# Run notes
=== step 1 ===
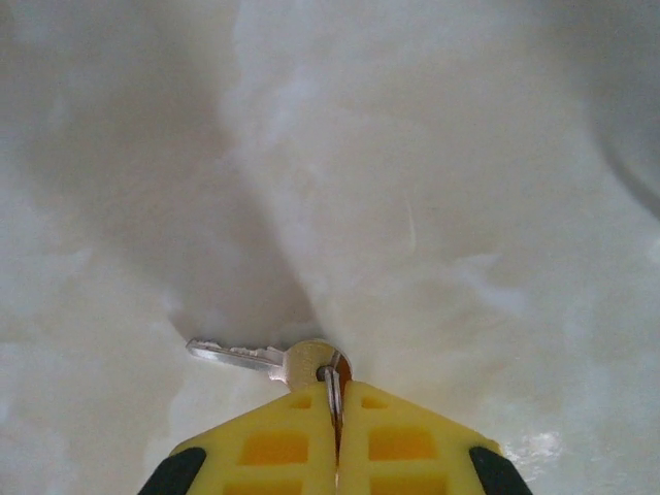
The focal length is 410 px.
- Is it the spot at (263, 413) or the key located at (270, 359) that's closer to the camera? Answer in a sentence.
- Of the spot at (263, 413) and the key located at (270, 359), the one in front from the camera's view is the spot at (263, 413).
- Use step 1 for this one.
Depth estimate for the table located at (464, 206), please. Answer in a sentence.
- The range from the camera to the table located at (464, 206) is 0.087m.
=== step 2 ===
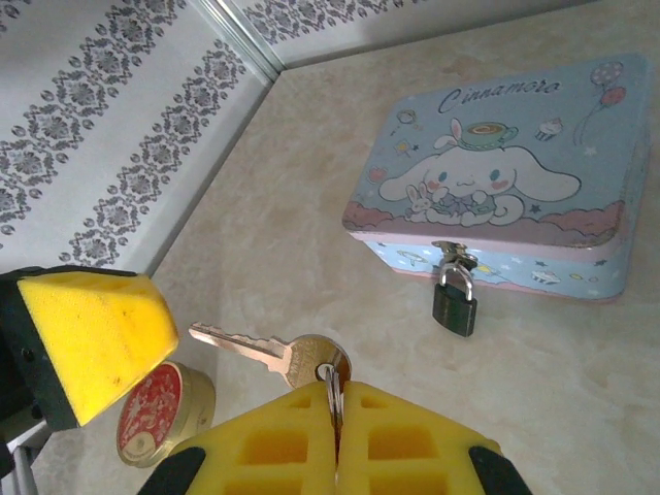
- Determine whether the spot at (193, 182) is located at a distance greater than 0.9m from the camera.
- no
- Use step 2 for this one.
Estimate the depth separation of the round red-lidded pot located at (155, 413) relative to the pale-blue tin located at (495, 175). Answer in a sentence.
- The round red-lidded pot located at (155, 413) sits deeper in the scene than the pale-blue tin located at (495, 175), by 0.139m.
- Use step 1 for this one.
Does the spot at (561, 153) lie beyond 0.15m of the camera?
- no
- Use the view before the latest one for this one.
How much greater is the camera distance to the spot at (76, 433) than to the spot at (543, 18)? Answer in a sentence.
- Taking the spot at (543, 18) as the reference, the spot at (76, 433) is farther away by 0.028m.
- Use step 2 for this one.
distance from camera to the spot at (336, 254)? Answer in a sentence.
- The distance from the camera to the spot at (336, 254) is 0.401m.
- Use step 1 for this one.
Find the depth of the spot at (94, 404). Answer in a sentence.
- The camera is separated from the spot at (94, 404) by 0.105m.
